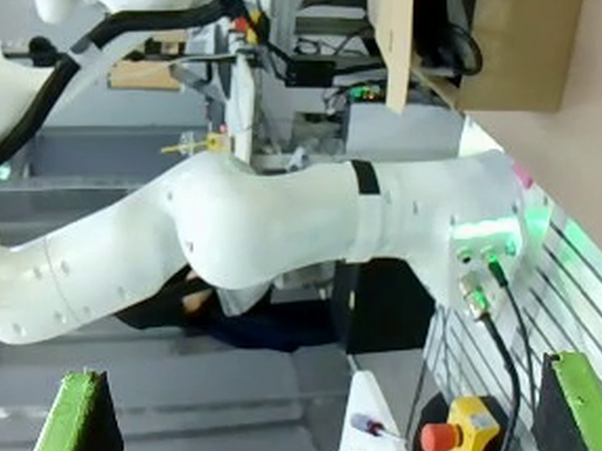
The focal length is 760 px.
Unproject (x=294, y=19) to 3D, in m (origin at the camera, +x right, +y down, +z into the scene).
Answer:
(-0.018, -0.641, 2.329)

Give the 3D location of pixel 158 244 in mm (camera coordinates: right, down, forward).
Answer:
(-150, 20, 794)

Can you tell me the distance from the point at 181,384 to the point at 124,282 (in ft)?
11.608

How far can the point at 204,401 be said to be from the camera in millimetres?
4120

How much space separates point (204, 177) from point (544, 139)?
361mm

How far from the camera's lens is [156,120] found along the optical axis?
5275 millimetres

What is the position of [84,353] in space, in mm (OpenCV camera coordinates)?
(-1238, 745, 4243)

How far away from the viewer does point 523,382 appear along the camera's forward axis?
0.865m

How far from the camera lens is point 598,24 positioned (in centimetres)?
48.3

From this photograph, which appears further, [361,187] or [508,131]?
[361,187]

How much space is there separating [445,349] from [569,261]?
35.5 cm

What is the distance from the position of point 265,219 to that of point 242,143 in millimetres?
1908

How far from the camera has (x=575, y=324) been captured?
30.38 inches

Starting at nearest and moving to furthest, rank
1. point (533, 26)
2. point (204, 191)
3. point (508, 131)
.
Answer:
point (533, 26), point (508, 131), point (204, 191)

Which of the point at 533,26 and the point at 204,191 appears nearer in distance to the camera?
the point at 533,26

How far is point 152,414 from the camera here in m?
3.969

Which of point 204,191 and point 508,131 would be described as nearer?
point 508,131

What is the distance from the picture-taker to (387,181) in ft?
2.761

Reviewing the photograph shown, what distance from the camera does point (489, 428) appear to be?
896mm

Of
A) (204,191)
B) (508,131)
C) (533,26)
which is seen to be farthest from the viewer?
(204,191)

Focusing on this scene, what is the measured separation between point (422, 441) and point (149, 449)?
3.102 meters

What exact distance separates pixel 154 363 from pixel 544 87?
4.019 meters

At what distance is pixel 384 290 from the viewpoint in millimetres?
2415
